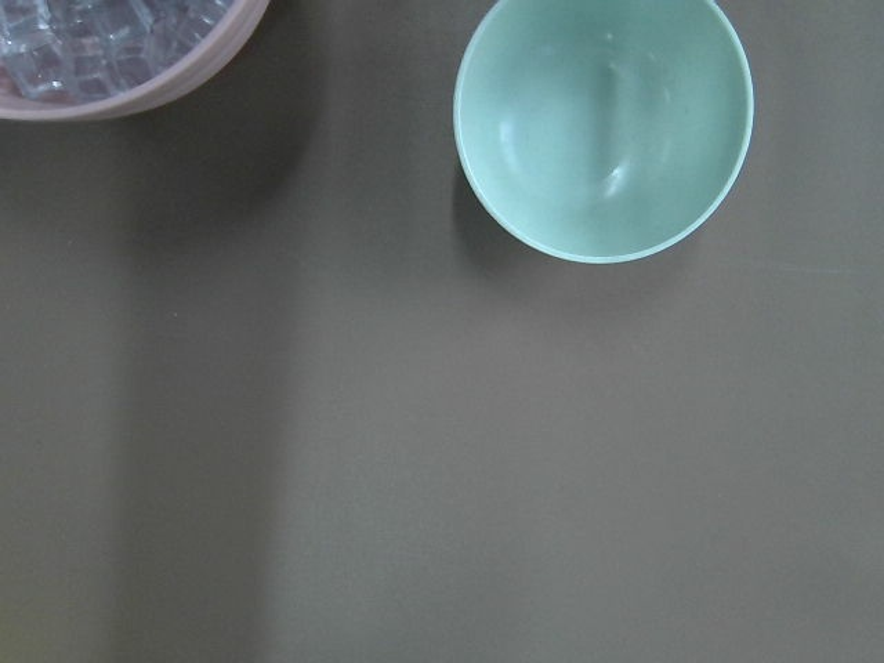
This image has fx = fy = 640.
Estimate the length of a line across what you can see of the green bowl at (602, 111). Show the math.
Real size ≈ 13.6 cm
Edge pixels: (455, 131), (750, 131)
Apparent size = 750 - 455 = 295 px
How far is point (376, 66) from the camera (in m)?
0.340
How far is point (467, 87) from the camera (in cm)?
29.3
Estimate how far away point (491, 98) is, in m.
0.315
